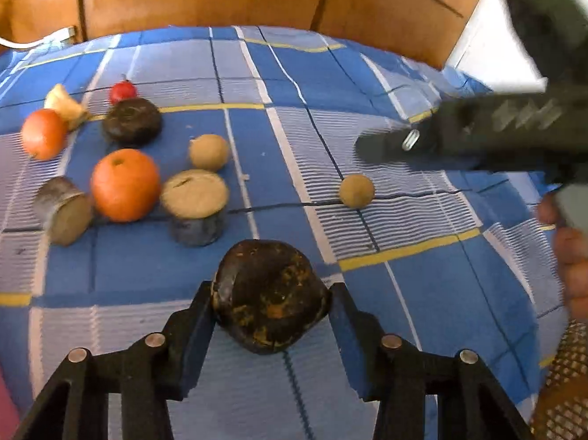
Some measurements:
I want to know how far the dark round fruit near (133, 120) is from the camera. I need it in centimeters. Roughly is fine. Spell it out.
sixteen centimetres
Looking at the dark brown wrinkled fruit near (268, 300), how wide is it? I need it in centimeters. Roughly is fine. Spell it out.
five centimetres
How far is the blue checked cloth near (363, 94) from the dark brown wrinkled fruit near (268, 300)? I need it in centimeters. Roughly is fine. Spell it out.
twenty-eight centimetres
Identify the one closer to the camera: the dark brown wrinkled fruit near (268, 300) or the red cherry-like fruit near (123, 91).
the dark brown wrinkled fruit
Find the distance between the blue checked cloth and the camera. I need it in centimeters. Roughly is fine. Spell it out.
twenty-nine centimetres
